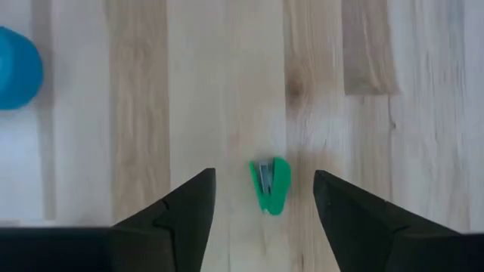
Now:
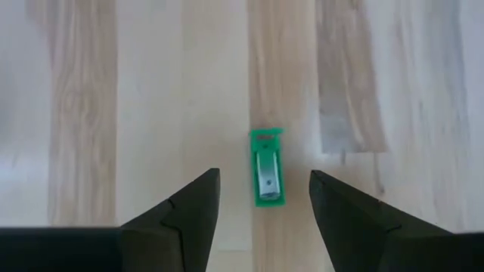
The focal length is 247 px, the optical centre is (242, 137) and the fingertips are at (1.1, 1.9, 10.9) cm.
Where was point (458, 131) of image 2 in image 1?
[457, 78]
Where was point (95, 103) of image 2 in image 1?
[149, 54]
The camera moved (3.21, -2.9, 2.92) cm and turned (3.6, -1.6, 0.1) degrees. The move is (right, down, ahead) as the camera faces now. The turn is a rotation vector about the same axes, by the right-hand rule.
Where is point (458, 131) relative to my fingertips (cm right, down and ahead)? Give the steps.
In image 1: (457, 78)
Lens distortion: small
Corrected for the turn = (457, 78) rotated by (-3.6, 1.6, -0.1) degrees = (466, 93)
Shift in y = 93 - 131 = -38 px
Pixels from centre = 93 - 137 = -44 px
Depth = (focal length * move down - pixels from centre * move ahead) / shift = (247 * (-2.9) - (-44) * 2.92) / (-38) = (-716.3 - (-128.48)) / (-38) = -587.82 / (-38) = 15.5 cm
Right of the camera ~ 13.8 cm
Down from the camera ~ -0.3 cm
From the fingertips = (right, down, depth) - fingertips = (13.8, -0.3, 15.5) - (1.1, 1.9, 10.9) = (12.7, -2.2, 4.6) cm
Between the fingers? no
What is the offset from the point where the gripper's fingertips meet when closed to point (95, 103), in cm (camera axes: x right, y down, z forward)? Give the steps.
In image 1: (149, 54)
Lens distortion: small
Corrected for the turn = (149, 54) rotated by (-3.6, 1.6, -0.1) degrees = (158, 72)
Shift in x = 158 - 95 = 63 px
Pixels from centre = 158 - 242 = -84 px
Depth = (focal length * move right - pixels from centre * move ahead) / shift = (247 * 3.21 - (-84) * 2.92) / 63 = (792.87 - (-245.28)) / 63 = 1038.15 / 63 = 16.5 cm
Right of the camera = (x - centre x) * depth / focal length = (95 - 242) * 16.5 / 247 = -9.8 cm
Down from the camera = (y - centre y) * depth / focal length = (103 - 137) * 16.5 / 247 = -2.3 cm
From the fingertips = (right, down, depth) - fingertips = (-9.8, -2.3, 16.5) - (1.1, 1.9, 10.9) = (-10.9, -4.2, 5.6) cm
Between the fingers? no
